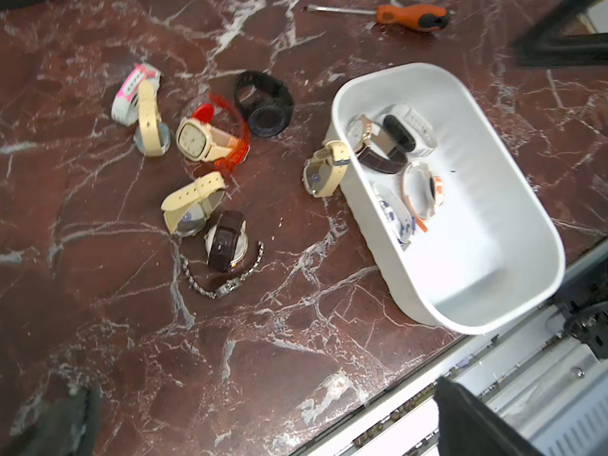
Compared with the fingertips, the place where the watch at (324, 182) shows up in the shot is higher.
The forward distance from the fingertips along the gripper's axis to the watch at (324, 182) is 25.0cm.
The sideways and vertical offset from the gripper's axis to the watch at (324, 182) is 5.7cm to the right and 5.2cm down.
